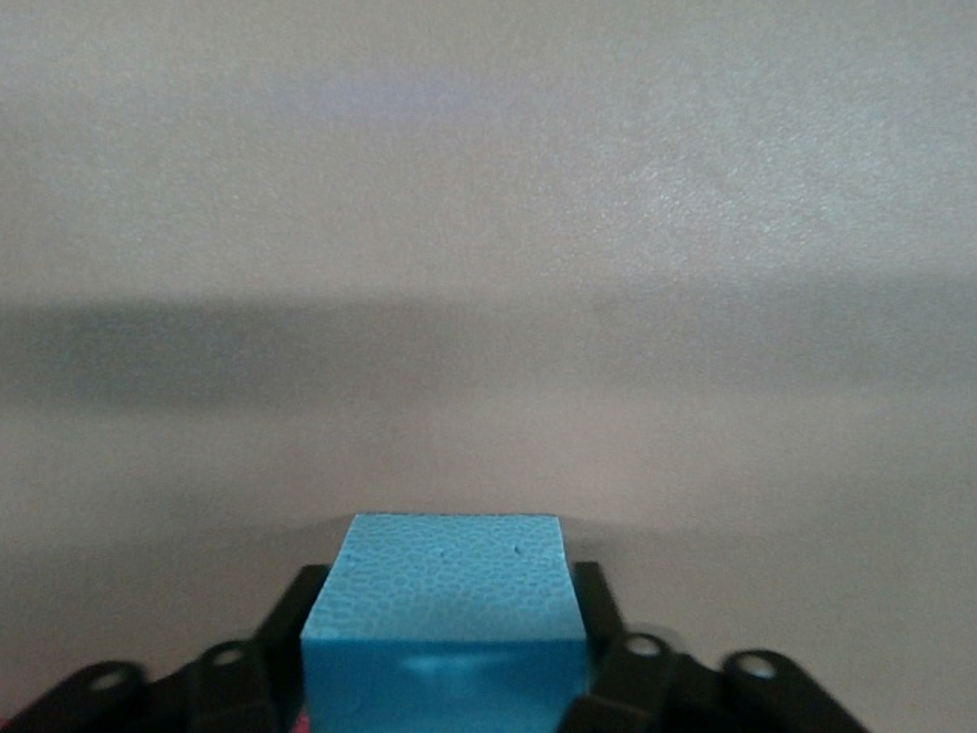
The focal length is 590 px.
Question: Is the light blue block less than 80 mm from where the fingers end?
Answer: Yes.

